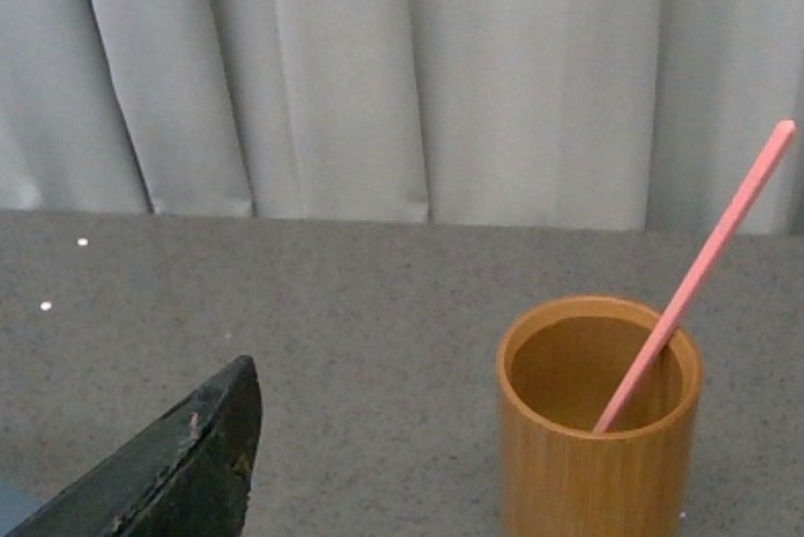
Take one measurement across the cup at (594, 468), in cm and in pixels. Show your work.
True span ≈ 7.2 cm
Edge pixels: (503, 468), (686, 468)
Span in the image = 686 - 503 = 183 px
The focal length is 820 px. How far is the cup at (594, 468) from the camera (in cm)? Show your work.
Distance from the camera = focal length · true span / span in the image = 820 · 7.2 / 183 = 32.3 cm
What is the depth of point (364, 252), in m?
0.603
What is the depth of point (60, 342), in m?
0.524
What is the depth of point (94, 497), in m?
0.074
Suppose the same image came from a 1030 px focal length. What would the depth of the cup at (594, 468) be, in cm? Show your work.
Distance from the camera = focal length · true span / span in the image = 1030 · 7.2 / 183 = 40.5 cm
